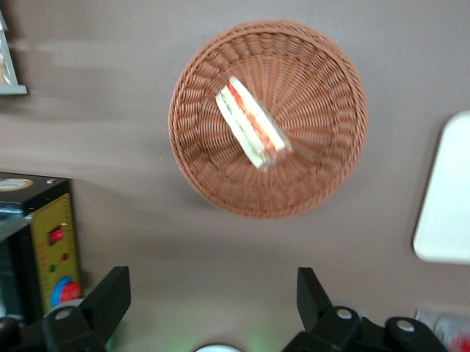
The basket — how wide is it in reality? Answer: 29.0 cm
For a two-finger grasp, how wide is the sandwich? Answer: 5.5 cm
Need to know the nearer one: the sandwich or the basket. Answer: The sandwich
